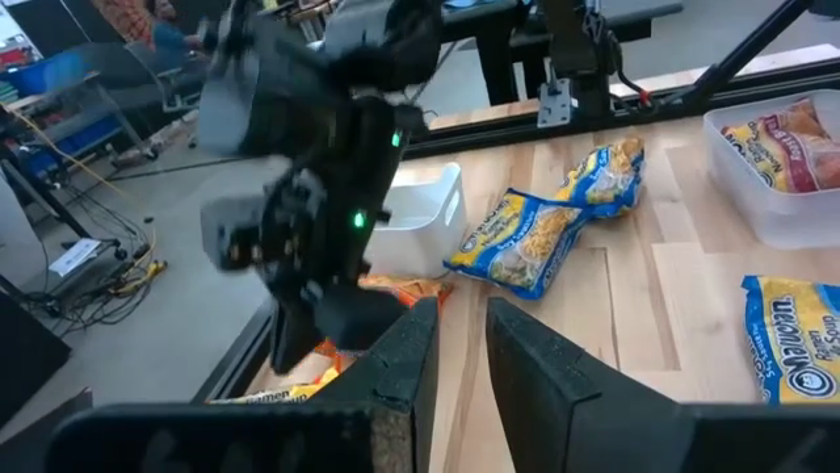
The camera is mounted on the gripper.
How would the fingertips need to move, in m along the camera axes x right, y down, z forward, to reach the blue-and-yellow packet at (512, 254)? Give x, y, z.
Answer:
(0.082, -0.005, 0.333)
